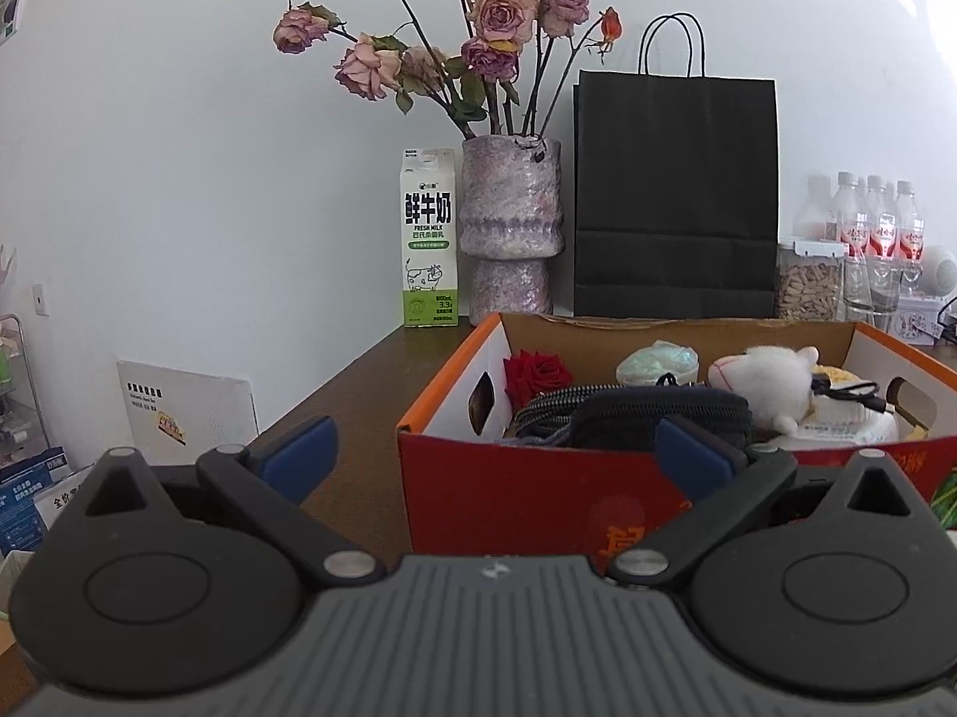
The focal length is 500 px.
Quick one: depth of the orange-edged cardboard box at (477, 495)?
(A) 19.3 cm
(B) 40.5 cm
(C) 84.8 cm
A
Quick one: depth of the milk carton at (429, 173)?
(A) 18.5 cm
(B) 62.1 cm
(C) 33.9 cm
B
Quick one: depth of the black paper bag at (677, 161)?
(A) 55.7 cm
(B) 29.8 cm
A
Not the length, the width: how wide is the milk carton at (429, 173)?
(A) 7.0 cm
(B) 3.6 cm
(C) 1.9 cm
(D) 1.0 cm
A
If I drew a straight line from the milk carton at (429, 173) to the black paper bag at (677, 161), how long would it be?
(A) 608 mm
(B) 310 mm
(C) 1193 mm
B
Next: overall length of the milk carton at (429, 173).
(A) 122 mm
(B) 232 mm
B
